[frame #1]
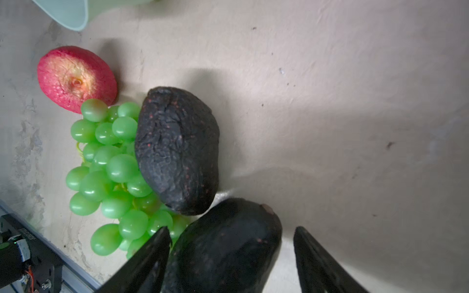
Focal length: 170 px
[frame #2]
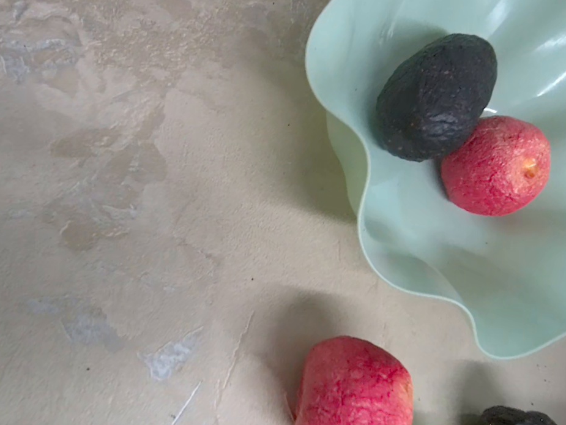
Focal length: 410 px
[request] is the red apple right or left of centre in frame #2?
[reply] right
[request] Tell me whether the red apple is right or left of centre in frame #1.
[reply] left
